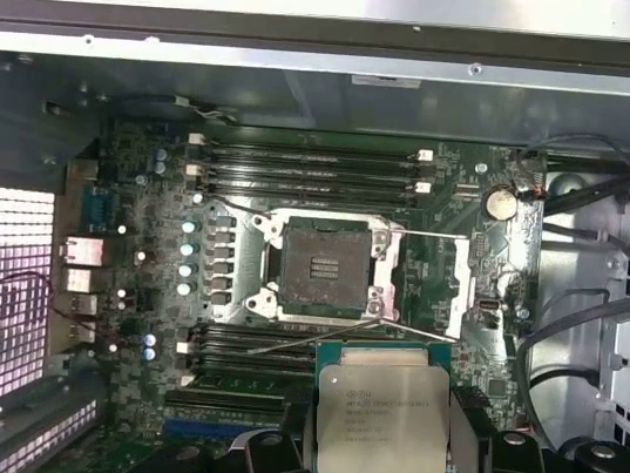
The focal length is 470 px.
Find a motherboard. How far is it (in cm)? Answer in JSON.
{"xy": [248, 243], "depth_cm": 31.7}
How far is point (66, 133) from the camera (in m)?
0.248
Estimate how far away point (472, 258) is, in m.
0.317
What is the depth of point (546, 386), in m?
0.329
